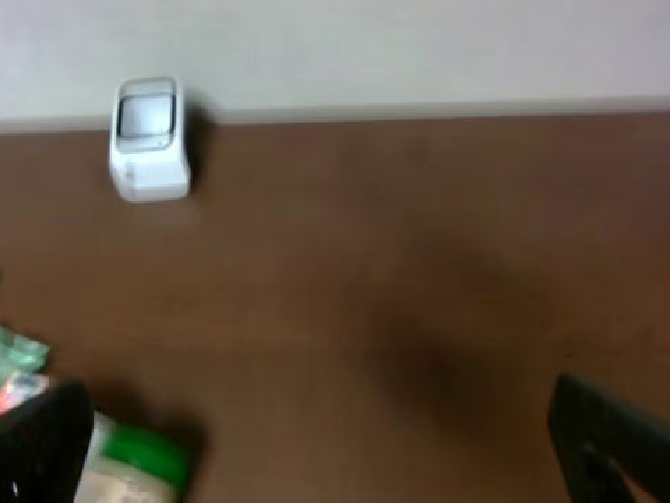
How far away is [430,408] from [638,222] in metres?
0.323

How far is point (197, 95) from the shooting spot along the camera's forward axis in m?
0.605

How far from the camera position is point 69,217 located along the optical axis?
0.543 m

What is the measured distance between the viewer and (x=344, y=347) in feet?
1.412

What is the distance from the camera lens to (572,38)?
0.545 metres

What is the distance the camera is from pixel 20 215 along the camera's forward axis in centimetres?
54.5

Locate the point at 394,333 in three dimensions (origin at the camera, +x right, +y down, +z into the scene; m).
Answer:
(0.056, 0.078, 0.438)

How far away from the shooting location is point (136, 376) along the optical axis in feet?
1.369

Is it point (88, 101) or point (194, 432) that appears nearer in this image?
point (194, 432)

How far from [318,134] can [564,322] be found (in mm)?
375

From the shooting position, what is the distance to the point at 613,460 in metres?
0.075

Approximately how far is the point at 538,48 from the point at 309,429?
507mm

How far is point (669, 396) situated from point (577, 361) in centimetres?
7.3

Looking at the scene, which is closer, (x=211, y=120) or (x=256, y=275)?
(x=256, y=275)

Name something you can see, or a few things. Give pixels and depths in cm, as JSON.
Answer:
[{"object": "jar", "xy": [136, 468], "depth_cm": 31.0}, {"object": "scanner", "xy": [150, 137], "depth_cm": 53.0}]

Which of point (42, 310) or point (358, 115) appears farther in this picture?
point (358, 115)

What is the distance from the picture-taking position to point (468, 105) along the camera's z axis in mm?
617

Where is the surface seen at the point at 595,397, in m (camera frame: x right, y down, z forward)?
(0.045, 0.025, 0.080)
